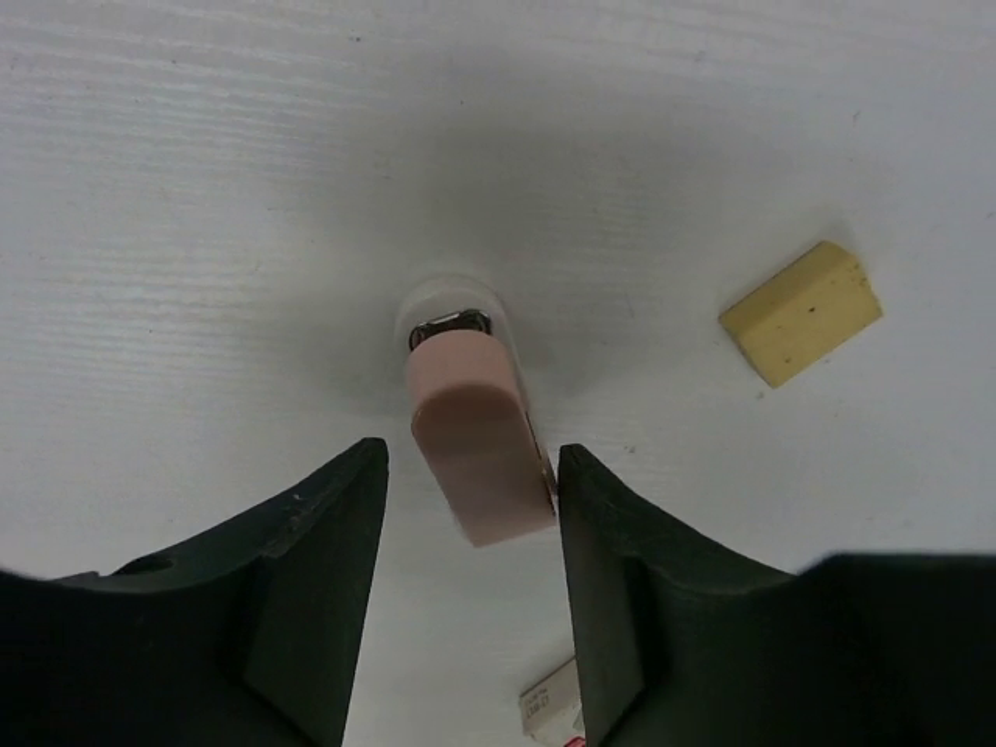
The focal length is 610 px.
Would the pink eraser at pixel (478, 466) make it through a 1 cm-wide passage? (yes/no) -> No
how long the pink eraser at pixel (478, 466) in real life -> ~5.4 cm
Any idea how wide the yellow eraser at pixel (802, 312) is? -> ~3.3 cm
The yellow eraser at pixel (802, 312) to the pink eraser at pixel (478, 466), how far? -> ~8.7 cm
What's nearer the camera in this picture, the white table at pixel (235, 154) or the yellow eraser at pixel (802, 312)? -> The white table
